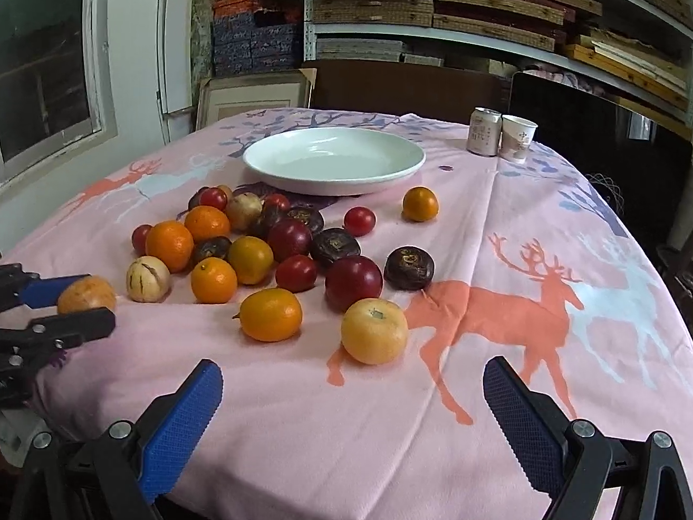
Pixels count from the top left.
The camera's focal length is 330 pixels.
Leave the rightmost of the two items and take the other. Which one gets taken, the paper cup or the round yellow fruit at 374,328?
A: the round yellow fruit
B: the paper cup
A
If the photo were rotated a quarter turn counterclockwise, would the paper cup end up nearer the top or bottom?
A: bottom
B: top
B
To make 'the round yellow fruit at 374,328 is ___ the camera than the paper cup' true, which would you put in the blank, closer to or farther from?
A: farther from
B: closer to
B
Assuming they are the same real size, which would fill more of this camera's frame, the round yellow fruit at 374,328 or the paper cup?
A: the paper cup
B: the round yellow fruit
B
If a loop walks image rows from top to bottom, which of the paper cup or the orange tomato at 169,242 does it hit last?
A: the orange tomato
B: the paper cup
A
